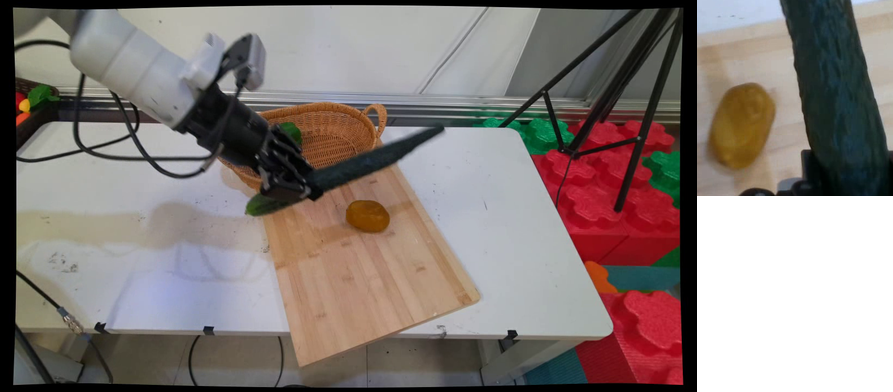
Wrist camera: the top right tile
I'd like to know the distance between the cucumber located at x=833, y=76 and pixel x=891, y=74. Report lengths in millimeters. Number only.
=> 339
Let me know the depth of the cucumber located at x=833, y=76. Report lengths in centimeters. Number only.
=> 15.7
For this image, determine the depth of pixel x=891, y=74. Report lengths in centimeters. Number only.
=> 48.1
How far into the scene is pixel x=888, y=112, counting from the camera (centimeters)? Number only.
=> 46.0
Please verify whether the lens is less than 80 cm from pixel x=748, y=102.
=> Yes.
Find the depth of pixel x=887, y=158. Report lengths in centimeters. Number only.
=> 16.5
